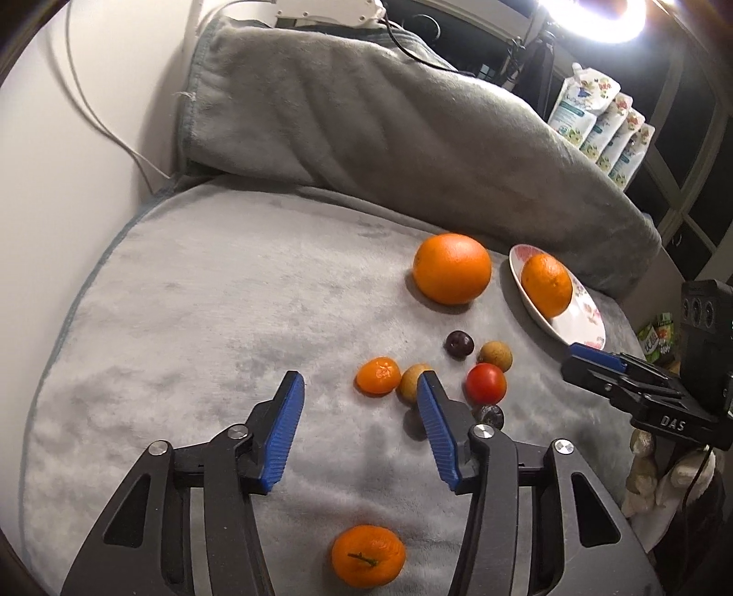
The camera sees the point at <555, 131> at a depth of 0.24 m.
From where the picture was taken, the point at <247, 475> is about 0.06 m away.
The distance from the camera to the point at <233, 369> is 0.16 m.
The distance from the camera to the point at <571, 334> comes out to 0.28 m.
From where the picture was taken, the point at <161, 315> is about 0.16 m away.
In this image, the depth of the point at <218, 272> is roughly 0.20 m.
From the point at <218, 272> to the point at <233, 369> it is 0.09 m.
